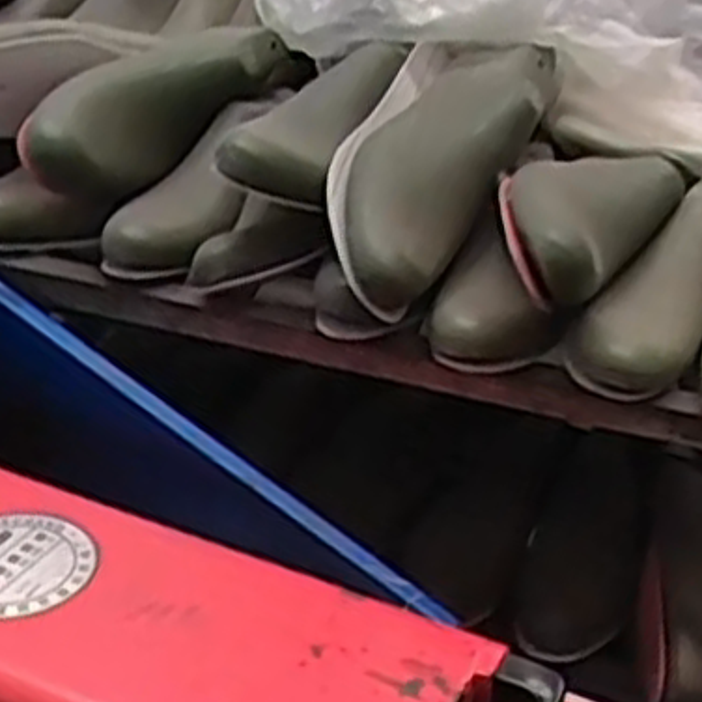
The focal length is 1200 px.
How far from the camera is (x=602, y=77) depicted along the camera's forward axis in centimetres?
94.2

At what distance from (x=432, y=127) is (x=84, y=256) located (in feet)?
0.94

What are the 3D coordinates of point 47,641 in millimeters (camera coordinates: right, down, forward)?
(-168, 161, 663)

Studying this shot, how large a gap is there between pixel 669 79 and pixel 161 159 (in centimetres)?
40.2

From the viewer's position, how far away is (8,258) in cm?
93.2

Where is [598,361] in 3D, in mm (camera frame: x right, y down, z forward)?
(162, 7, 784)

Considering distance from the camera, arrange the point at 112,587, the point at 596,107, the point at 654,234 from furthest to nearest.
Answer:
the point at 596,107 > the point at 654,234 > the point at 112,587

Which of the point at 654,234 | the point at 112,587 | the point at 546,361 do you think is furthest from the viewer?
the point at 654,234

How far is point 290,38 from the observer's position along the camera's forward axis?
1.03m

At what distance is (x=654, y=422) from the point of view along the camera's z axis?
0.80 meters

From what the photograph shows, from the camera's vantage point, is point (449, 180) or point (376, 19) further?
point (376, 19)

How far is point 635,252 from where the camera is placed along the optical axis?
838 mm

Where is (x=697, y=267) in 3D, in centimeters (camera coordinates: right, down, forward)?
(24.5, -5.9, 85.0)

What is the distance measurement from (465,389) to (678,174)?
24.3 cm

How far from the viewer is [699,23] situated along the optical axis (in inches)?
39.54

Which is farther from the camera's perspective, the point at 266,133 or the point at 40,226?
the point at 40,226

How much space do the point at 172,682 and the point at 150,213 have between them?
40.0 centimetres

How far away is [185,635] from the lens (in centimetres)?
67.3

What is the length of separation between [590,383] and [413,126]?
230mm

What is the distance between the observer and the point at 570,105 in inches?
39.03

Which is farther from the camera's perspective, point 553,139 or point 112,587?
point 553,139

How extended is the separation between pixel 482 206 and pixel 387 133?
0.10 meters

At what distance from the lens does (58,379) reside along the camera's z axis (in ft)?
3.01
